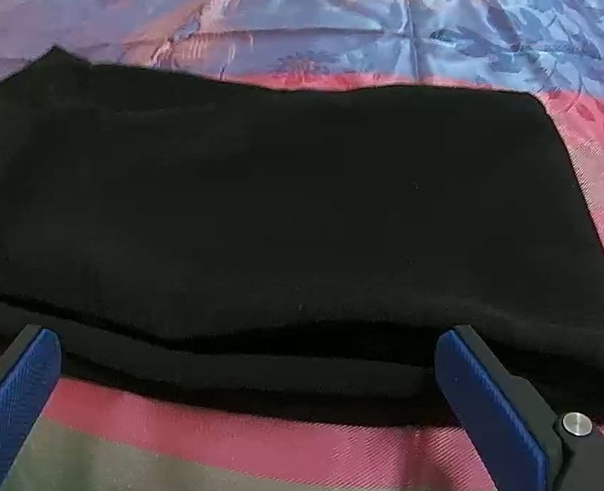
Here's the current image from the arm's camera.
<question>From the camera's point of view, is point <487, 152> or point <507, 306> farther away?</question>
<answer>point <487, 152></answer>
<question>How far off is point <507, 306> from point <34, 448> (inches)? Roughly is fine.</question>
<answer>7 in</answer>
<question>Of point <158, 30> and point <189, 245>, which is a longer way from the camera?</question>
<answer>point <158, 30></answer>
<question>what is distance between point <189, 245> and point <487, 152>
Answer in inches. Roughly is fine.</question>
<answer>6 in</answer>
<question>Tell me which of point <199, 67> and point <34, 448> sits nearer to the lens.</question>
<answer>point <34, 448></answer>
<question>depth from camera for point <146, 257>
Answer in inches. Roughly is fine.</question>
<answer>7 in</answer>
